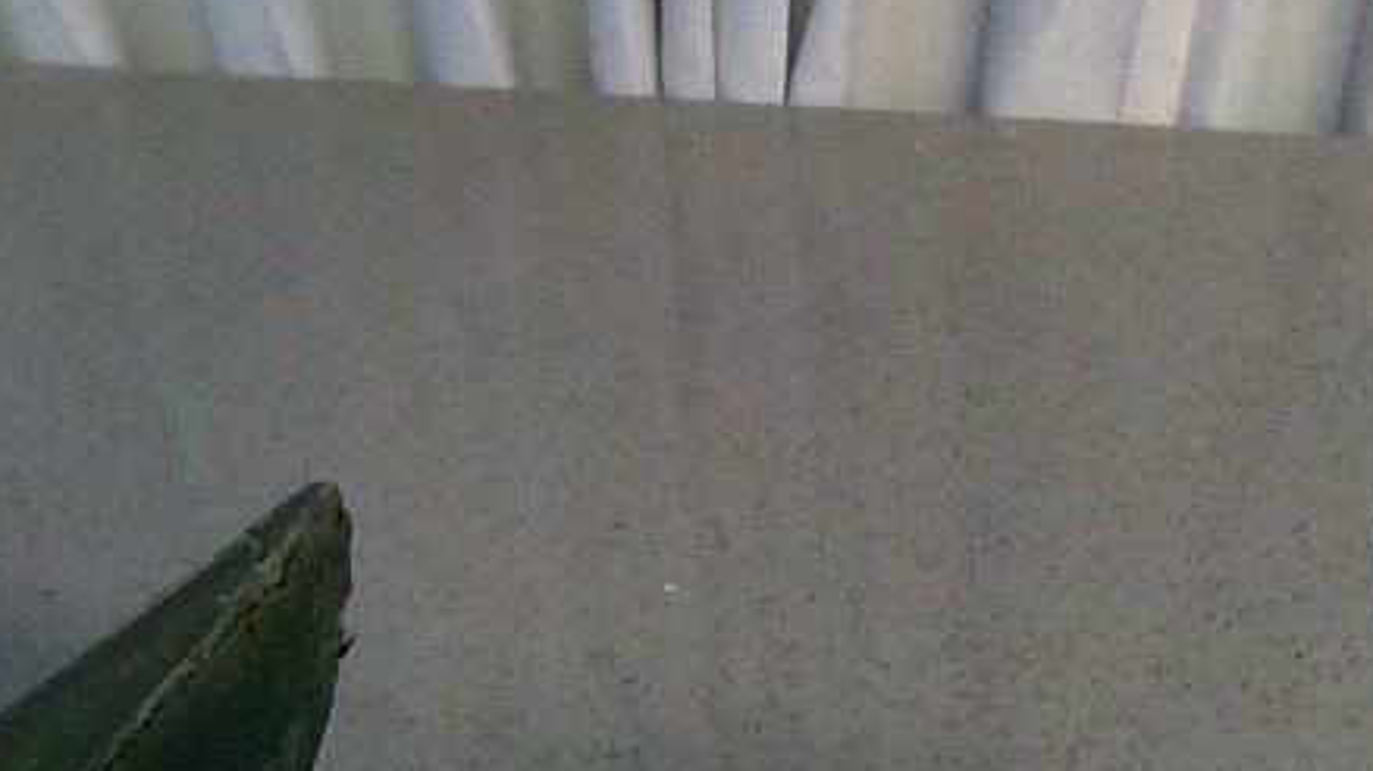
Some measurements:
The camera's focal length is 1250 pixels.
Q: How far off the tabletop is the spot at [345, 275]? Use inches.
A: 0.0 inches
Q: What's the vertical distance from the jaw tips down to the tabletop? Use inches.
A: 8.3 inches
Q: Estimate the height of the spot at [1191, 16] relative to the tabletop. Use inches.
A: 2.4 inches
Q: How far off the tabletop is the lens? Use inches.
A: 11.2 inches
